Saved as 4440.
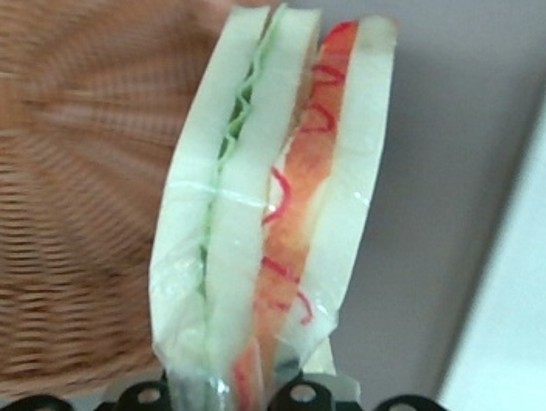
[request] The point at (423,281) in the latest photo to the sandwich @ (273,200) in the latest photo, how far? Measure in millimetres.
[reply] 229 mm
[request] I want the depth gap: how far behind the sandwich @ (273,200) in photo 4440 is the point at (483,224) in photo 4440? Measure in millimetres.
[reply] 192 mm
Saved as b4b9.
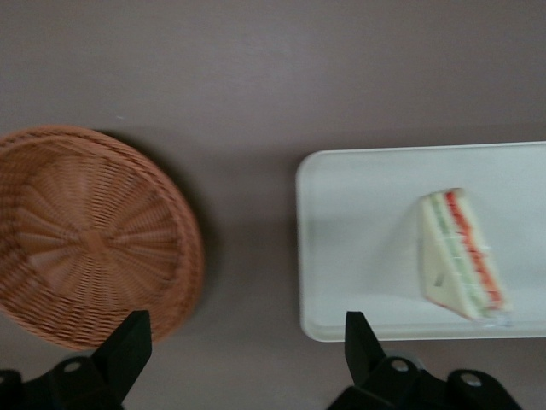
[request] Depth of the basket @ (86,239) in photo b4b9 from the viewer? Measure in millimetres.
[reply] 429 mm
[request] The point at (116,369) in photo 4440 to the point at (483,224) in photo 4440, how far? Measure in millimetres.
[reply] 205 mm
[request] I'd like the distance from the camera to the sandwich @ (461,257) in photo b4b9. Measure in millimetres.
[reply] 358 mm
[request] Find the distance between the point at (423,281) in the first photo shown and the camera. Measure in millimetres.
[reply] 338 mm
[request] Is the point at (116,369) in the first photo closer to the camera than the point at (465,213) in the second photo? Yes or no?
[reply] yes
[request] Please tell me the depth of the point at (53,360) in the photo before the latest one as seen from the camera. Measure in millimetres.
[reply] 323 mm
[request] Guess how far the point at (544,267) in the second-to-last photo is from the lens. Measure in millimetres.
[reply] 327 mm
